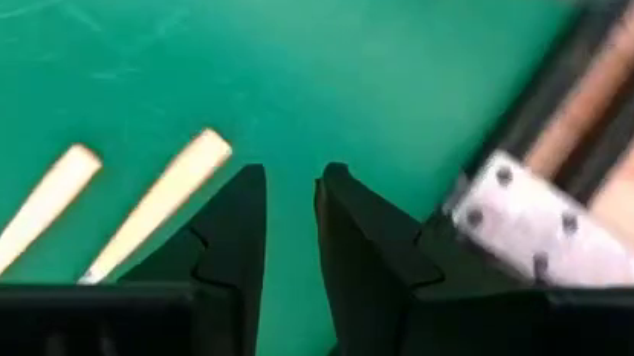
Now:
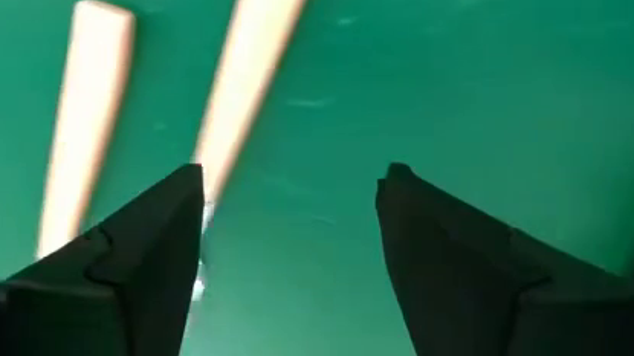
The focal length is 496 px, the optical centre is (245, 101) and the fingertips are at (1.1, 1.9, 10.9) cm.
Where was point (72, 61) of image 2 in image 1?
[52, 177]
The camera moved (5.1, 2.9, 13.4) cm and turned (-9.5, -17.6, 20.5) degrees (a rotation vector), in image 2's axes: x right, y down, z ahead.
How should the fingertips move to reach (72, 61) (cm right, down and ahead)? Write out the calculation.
Match in image 1: (52, 177)
Lens distortion: small
Corrected for the turn = (52, 177) rotated by (9.5, 17.6, -20.5) degrees = (234, 125)
Disparity in x = 234 - 72 = 162 px
Pixels from centre = 234 - 245 = -11 px
Depth = (focal length * move right - pixels from centre * move ahead) / disparity = (496 * 5.1 - (-11) * 13.4) / 162 = (2529.6 - (-147.4)) / 162 = 2677 / 162 = 16.5 cm
Right of the camera = (x - centre x) * depth / focal length = (72 - 245) * 16.5 / 496 = -5.8 cm
Down from the camera = (y - centre y) * depth / focal length = (61 - 101) * 16.5 / 496 = -1.3 cm
Offset = (right, down, depth) - fingertips = (-5.8, -1.3, 16.5) - (1.1, 1.9, 10.9) = (-6.9, -3.2, 5.6) cm
Would closing now pinch that exact spot? no
